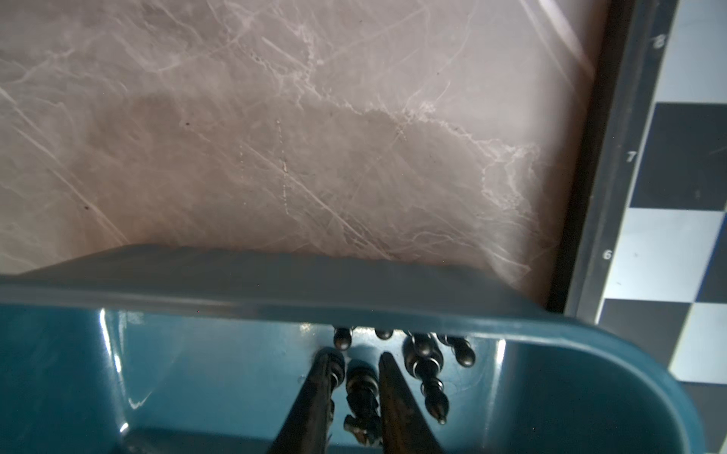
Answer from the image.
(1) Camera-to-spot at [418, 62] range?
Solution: It's roughly 10.8 centimetres from the lens.
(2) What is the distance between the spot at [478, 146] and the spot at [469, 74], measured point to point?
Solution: The distance is about 2.8 centimetres.
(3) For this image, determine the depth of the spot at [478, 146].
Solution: Maybe 11.4 centimetres.
